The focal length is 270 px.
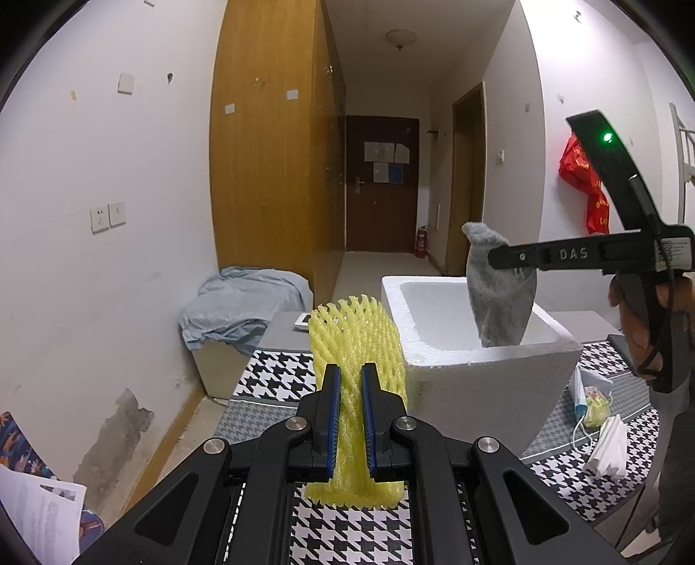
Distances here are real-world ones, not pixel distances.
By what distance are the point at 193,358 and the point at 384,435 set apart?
142.4cm

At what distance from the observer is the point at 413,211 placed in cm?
367.4

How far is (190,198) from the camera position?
3.590 ft

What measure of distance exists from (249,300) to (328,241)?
1100 mm

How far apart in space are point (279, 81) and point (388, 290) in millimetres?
1413

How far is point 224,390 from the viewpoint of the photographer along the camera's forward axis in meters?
1.210

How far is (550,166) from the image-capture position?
100.6cm

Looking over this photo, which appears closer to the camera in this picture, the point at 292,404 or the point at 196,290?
the point at 292,404

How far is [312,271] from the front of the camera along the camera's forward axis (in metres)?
1.486

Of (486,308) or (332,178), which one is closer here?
(486,308)

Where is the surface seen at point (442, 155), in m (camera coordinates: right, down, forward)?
(1.125, -1.768, 2.736)

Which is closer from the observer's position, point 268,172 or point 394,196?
point 268,172

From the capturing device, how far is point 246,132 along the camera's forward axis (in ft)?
3.737

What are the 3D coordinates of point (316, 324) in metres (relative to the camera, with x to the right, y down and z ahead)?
(-0.019, 0.012, 0.150)

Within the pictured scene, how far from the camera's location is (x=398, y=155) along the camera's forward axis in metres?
3.343

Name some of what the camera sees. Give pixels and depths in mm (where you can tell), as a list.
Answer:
- houndstooth cloth (278, 374): 398 mm
- blue-draped box (243, 313): 1080 mm
- yellow foam net sleeve (354, 335)
- sock (500, 304): 213 mm
- white foam box (487, 374): 171 mm

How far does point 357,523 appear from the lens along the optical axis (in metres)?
0.191

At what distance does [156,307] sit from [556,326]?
1.249 meters
